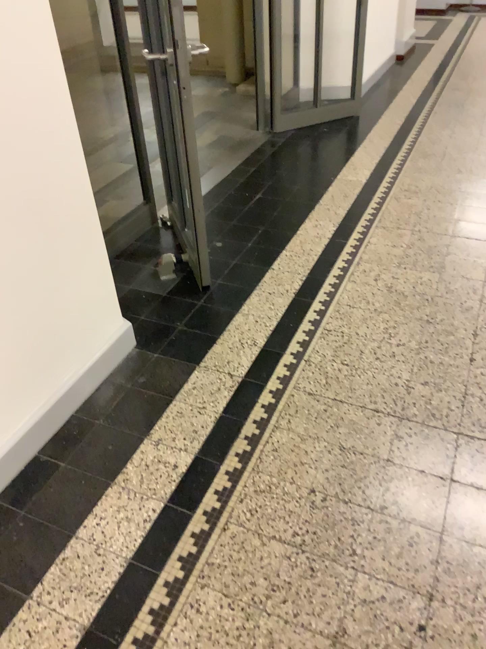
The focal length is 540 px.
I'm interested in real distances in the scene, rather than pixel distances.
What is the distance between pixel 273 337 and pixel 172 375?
0.47 metres

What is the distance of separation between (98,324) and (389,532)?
126 centimetres

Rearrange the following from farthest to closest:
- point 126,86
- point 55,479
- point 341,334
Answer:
1. point 126,86
2. point 341,334
3. point 55,479

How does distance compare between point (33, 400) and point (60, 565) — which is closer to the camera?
point (60, 565)

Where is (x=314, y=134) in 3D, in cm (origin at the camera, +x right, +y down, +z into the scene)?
(60, -152, 445)

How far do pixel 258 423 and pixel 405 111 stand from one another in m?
3.82

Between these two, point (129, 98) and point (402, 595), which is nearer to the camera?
point (402, 595)

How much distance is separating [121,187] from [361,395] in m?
2.46

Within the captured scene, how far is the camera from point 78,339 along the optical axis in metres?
1.98

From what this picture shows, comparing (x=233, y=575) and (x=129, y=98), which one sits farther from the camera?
(x=129, y=98)

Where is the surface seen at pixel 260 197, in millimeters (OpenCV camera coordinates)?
(123, -783, 3520)

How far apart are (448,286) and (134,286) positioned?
153cm

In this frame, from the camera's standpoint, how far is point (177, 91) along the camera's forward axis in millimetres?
2137

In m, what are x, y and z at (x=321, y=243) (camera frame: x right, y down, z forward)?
(0.44, -0.41, 2.99)

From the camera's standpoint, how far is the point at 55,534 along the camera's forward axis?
164 centimetres

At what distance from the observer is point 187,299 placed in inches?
103

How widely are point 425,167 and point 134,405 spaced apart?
2759 millimetres

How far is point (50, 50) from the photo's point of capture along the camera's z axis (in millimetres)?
1591

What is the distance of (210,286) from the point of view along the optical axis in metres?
2.70

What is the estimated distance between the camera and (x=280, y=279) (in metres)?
2.72

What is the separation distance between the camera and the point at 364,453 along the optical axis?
1.82 metres

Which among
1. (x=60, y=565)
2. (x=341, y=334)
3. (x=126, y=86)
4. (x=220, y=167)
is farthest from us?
(x=220, y=167)

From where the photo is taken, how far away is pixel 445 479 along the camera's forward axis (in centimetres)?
172
